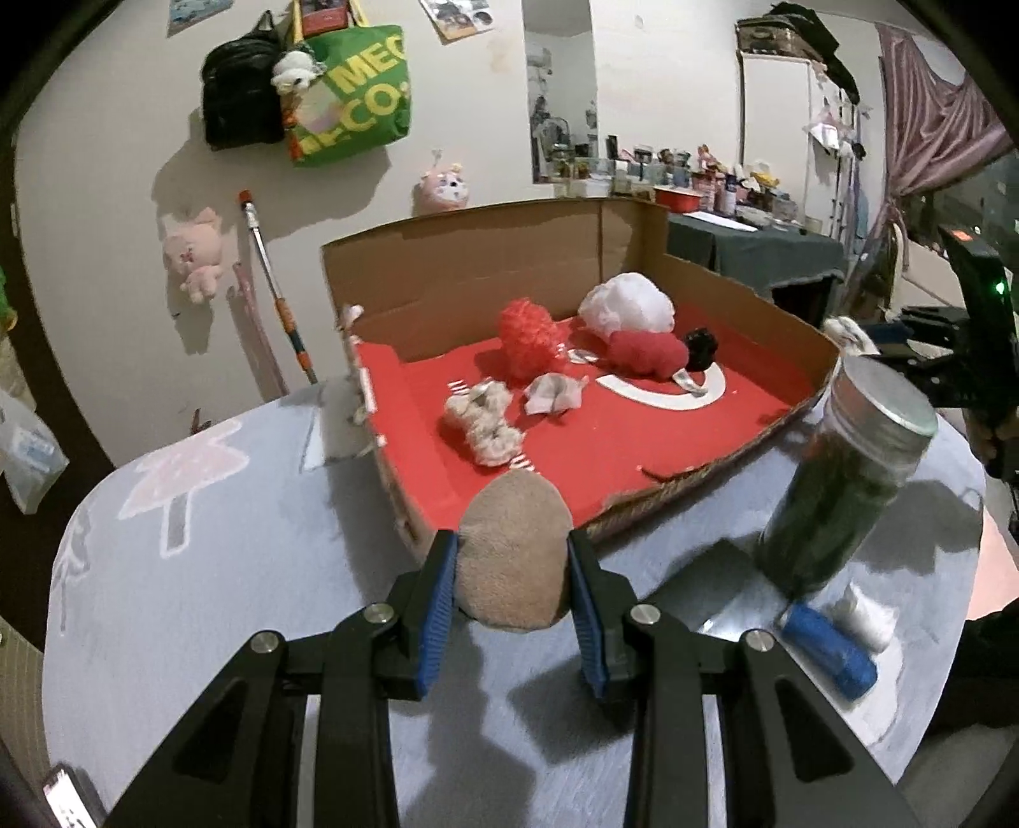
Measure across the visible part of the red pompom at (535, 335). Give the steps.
Real size ≈ 4.7 cm
Opposite edges: (502, 346), (557, 329)
Apparent size = √((557 − 502)² + (346 − 329)²) = 58 px
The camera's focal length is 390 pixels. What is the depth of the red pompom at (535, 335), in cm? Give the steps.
Depth = focal length × real size ÷ apparent size = 390 × 4.7 ÷ 58 = 31.6 cm
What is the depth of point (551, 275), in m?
0.380
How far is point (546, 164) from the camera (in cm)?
109.6
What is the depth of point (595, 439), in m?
0.268
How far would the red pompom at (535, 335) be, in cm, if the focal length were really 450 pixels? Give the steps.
Depth = focal length × real size ÷ apparent size = 450 × 4.7 ÷ 58 = 36.5 cm
